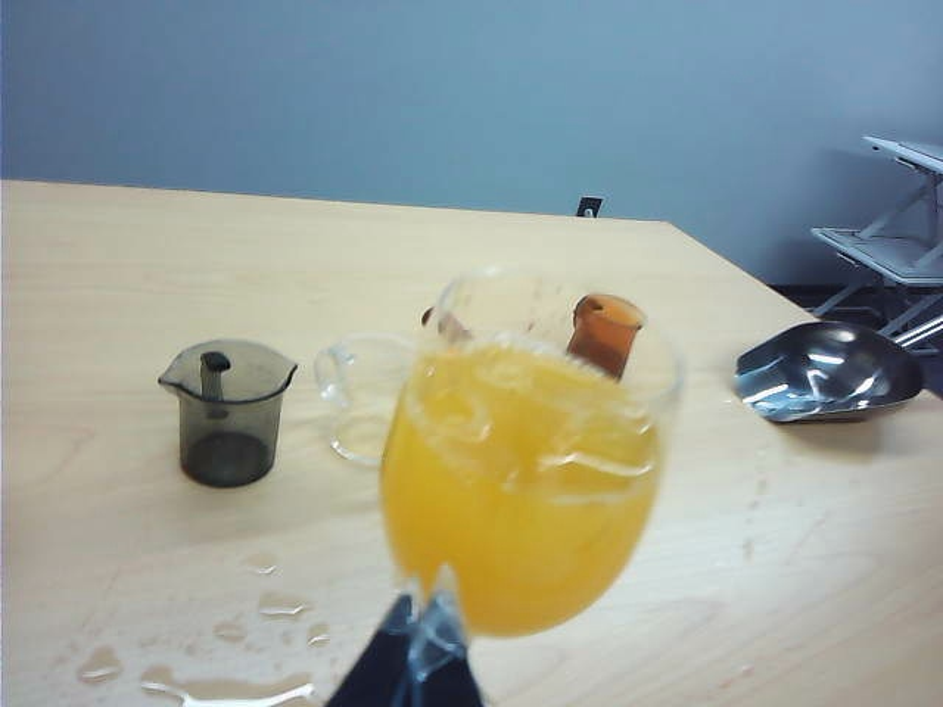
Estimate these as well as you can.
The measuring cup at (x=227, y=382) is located 0.316 metres from the end effector's fingertips.
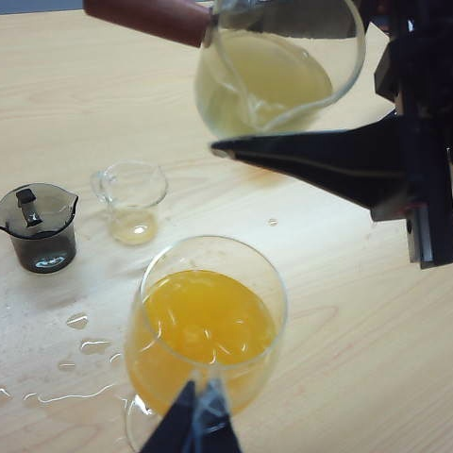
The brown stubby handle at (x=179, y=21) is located 0.135 metres from the end effector's fingertips.
